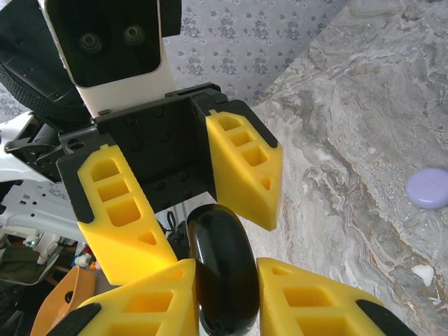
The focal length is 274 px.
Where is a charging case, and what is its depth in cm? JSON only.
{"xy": [224, 273], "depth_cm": 8.2}
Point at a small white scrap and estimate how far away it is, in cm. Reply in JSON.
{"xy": [422, 273], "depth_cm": 29.0}
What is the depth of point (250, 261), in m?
0.087
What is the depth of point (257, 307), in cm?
8.5
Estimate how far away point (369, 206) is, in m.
0.366
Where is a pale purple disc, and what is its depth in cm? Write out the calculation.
Position in the image: (429, 188)
Endpoints: (426, 168), (426, 209)
Span in pixels = 209 - 168 = 41 px
Real span ≈ 4.7 cm
Depth = focal length × real span / span in pixels = 274 × 4.7 / 41 = 31.4 cm
